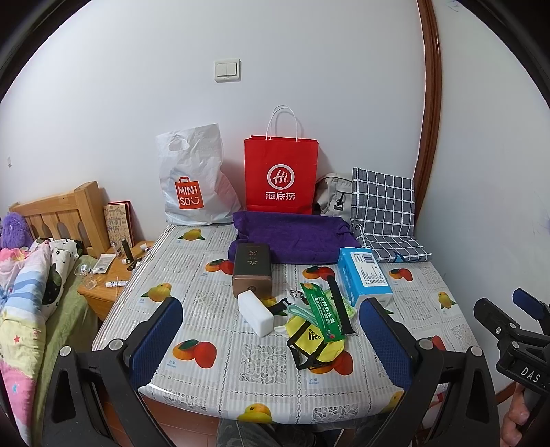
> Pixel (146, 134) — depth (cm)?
65.0 cm
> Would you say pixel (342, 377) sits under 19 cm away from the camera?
no
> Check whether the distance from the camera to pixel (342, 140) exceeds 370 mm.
yes
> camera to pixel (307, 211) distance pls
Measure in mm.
713 mm
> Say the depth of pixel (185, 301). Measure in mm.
423 mm
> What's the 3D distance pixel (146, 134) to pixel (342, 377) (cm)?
96.1 cm
